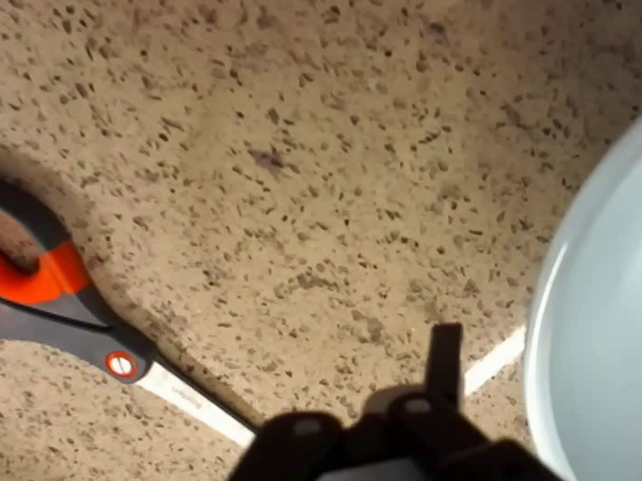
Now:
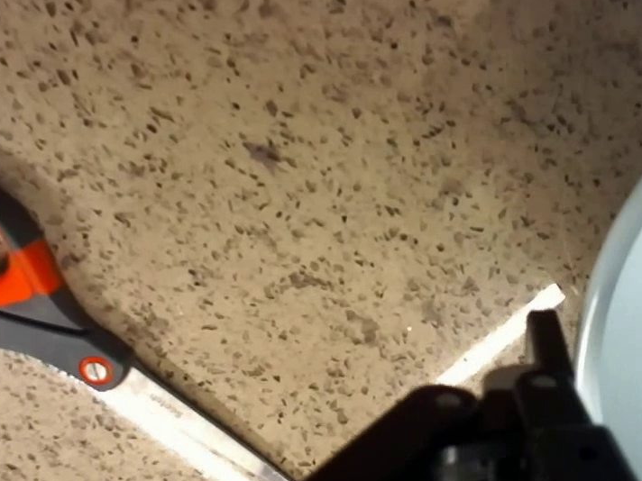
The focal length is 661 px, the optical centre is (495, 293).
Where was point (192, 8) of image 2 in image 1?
[195, 22]
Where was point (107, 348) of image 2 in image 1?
[130, 343]
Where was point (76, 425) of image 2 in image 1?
[108, 413]
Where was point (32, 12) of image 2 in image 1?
[50, 29]
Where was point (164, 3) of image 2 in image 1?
[169, 17]
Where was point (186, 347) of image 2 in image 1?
[204, 343]
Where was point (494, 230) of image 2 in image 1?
[493, 233]
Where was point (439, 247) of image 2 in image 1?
[439, 250]
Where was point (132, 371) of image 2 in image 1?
[155, 365]
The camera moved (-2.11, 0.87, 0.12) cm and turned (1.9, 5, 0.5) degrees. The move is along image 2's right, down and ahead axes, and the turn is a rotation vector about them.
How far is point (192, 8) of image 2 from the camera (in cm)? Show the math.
In image 1: (195, 22)
Lens distortion: small
With the camera's turn undone = (195, 22) rotated by (-1.9, -5, -0.5) degrees = (125, 39)
Parallax in x = 125 - 192 = -67 px
Pixels from centre = 125 - 495 = -370 px
Depth = (focal length × move right - pixels from centre × move ahead) / parallax = (661 × (-2.11) - (-370) × 0.12) / (-67) = (-1394.71 - (-44.4)) / (-67) = -1350.31 / (-67) = 20.2 cm
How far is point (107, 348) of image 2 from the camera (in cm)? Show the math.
In image 1: (130, 343)
Lens distortion: small
With the camera's turn undone = (130, 343) rotated by (-1.9, -5, -0.5) degrees = (50, 372)
Parallax in x = 50 - 107 = -57 px
Pixels from centre = 50 - 495 = -445 px
Depth = (focal length × move right - pixels from centre × move ahead) / parallax = (661 × (-2.11) - (-445) × 0.12) / (-57) = (-1394.71 - (-53.4)) / (-57) = -1341.31 / (-57) = 23.5 cm
